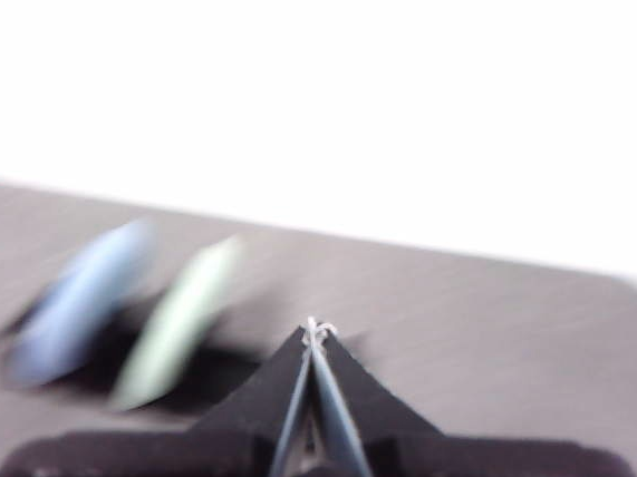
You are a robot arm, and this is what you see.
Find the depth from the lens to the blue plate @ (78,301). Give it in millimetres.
501
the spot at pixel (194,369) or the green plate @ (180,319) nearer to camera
green plate @ (180,319)
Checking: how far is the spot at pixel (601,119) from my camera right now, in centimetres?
70.7
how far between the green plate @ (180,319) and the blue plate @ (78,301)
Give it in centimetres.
10.8
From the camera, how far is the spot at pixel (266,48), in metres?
0.758
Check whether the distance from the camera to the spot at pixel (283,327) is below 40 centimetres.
No
